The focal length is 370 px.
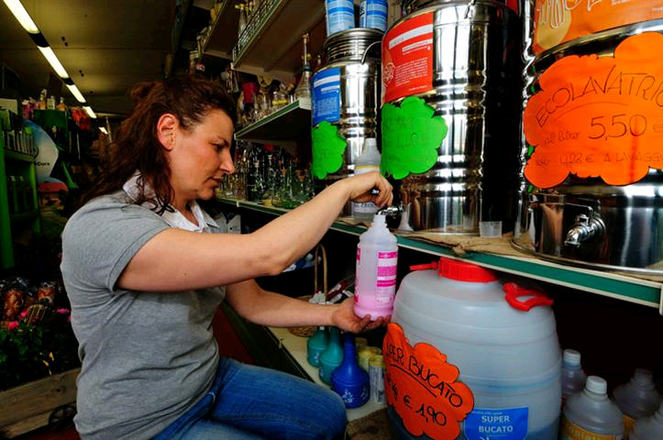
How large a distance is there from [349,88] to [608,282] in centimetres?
92

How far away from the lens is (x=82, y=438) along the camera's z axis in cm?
96

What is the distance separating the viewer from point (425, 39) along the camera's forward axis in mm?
767

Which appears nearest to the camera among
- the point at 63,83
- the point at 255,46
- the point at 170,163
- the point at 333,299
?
the point at 170,163

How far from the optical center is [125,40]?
7008mm

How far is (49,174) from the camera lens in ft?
14.7

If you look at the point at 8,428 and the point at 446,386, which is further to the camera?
the point at 8,428

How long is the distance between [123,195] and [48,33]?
26.4ft

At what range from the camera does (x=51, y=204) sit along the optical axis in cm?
460

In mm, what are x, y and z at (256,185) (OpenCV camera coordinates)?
(-490, -224, 2393)

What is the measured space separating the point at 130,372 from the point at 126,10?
6.52 metres

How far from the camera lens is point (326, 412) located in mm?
1133

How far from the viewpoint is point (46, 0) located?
17.7ft

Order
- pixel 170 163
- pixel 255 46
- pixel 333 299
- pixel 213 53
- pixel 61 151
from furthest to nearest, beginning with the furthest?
pixel 61 151, pixel 213 53, pixel 255 46, pixel 333 299, pixel 170 163

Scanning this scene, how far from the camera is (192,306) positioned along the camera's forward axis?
1017 mm

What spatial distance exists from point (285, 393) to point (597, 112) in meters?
1.13

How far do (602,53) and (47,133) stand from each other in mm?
5682

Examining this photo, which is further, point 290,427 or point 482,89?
point 290,427

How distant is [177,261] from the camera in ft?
2.50

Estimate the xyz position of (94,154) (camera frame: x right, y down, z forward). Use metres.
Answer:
(-5.34, -1.48, 8.27)

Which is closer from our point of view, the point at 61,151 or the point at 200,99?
the point at 200,99

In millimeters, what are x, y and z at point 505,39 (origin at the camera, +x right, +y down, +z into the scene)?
(375, -387, 789)

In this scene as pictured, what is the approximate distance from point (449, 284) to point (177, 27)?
482 centimetres
